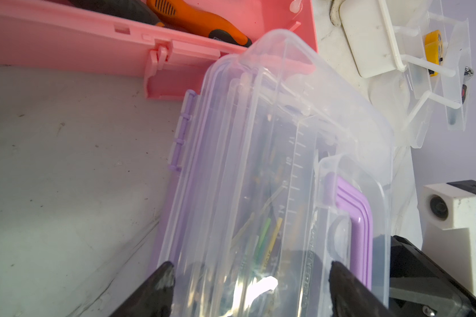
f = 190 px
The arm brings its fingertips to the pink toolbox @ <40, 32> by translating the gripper 10.7 cm left, 10.0 cm up and 5.0 cm forward.
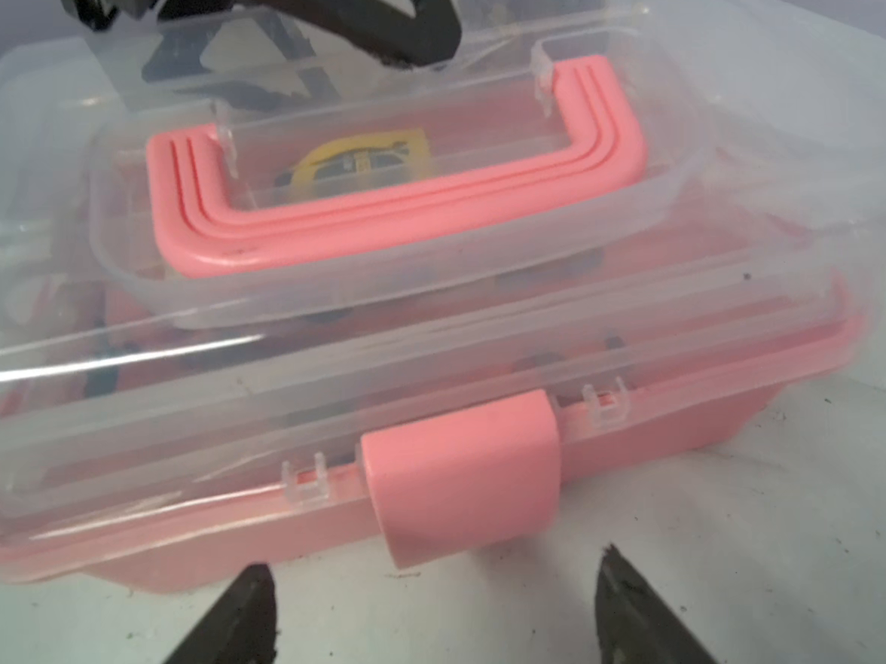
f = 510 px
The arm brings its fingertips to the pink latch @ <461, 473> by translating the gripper 0.7 cm right, 0.1 cm up and 2.7 cm forward.
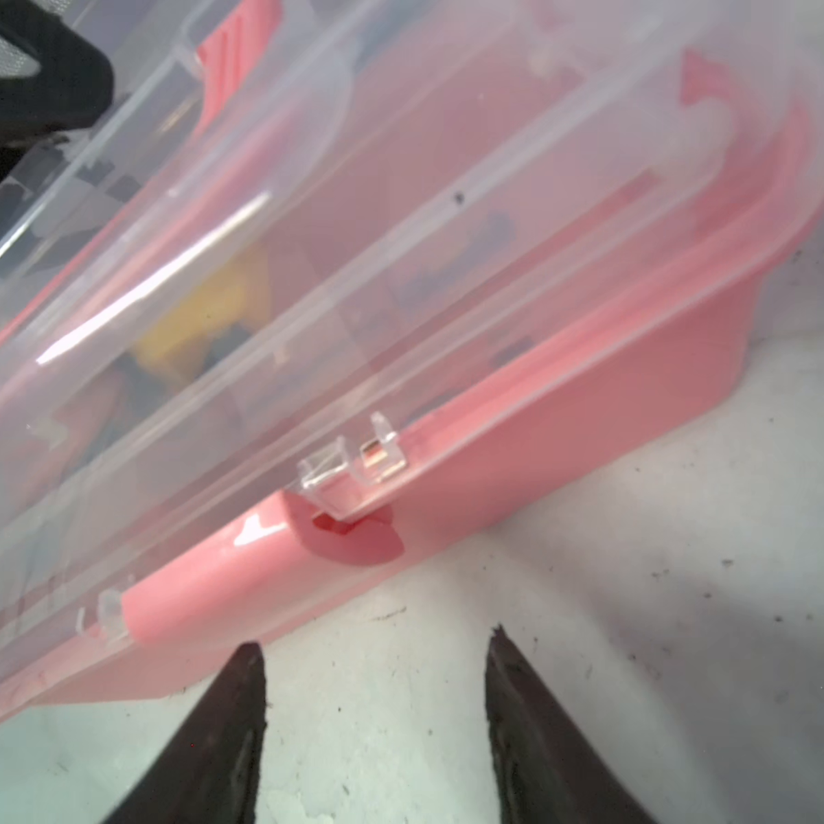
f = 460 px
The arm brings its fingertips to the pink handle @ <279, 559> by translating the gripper 1.7 cm left, 2.6 cm up and 0.2 cm forward.
